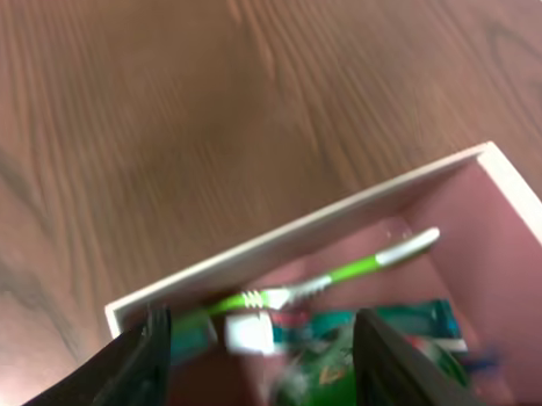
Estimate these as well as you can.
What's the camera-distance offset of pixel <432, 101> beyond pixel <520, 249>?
13.0 centimetres
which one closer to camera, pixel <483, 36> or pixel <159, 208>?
Pixel <159, 208>
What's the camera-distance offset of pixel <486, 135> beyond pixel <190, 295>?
15.6 centimetres
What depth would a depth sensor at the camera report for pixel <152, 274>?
21.8 centimetres
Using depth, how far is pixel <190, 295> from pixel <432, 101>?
26.6 centimetres
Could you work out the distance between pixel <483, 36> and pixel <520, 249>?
27.4 centimetres
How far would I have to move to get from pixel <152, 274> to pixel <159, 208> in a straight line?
4.2 centimetres
